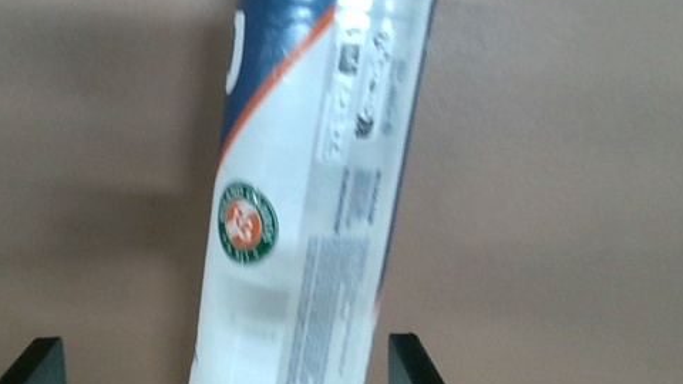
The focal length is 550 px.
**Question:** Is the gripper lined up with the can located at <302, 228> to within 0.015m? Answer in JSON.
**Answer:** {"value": false}

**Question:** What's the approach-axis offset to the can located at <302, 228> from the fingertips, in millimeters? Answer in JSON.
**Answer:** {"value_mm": 29}

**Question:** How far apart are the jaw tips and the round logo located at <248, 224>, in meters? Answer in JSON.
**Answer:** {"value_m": 0.045}

